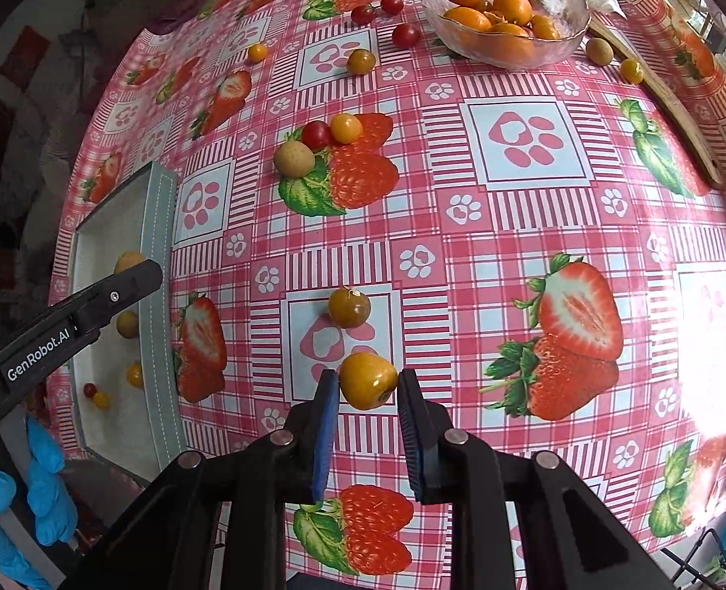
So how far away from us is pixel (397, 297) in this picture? about 0.169 meters
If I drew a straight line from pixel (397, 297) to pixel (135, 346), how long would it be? about 0.255 meters
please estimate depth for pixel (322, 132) about 0.181 meters
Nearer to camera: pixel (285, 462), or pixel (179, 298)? pixel (285, 462)
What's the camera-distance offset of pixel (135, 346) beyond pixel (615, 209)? about 0.104 meters
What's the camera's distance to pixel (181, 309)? about 0.224 meters
